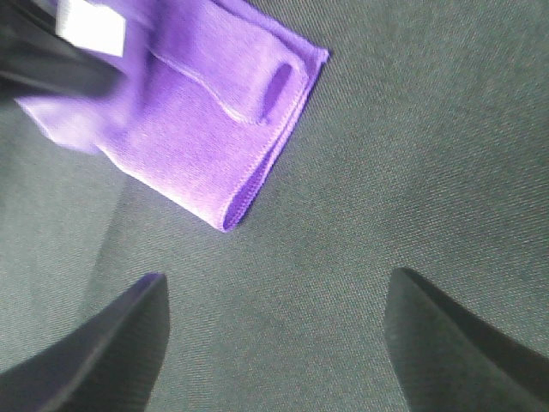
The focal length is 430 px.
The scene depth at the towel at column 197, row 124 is 30.6 cm.
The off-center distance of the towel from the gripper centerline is 5.1 cm to the left.
